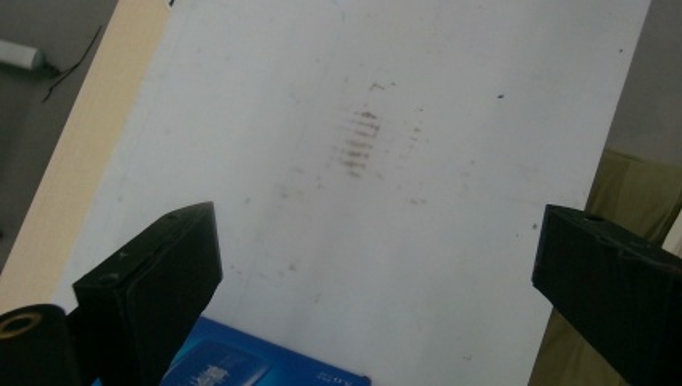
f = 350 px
Q1. what is distance of the spot at pixel (229, 251) to the camera
(A) 1.529 metres
(B) 0.376 metres
(C) 0.187 metres
(D) 0.758 metres
A1. B

Q2. Please estimate how far the spot at pixel (398, 324) lies from the spot at pixel (541, 142).
(A) 0.238 metres
(B) 0.520 metres
A2. A

Q3. how far away is the spot at pixel (541, 142) from the camera in this shot
(A) 0.250 metres
(B) 0.359 metres
(C) 0.516 metres
A3. B

Q4. Find the depth of the spot at pixel (525, 98).
(A) 0.672 metres
(B) 1.239 metres
(C) 0.365 metres
A4. C

Q5. What is the true 3D distance from the spot at pixel (560, 66) to the spot at pixel (259, 243)?
(A) 1.390 metres
(B) 0.575 metres
(C) 0.369 metres
(D) 0.893 metres
A5. C

Q6. From where this photo was taken, how far away is the spot at pixel (398, 324)?
(A) 0.526 metres
(B) 0.353 metres
(C) 1.167 metres
(D) 0.783 metres
A6. B

Q7. How far off is the spot at pixel (253, 349) from whoever took this picture?
(A) 0.042 metres
(B) 0.335 metres
(C) 0.084 metres
(D) 0.168 metres
A7. B

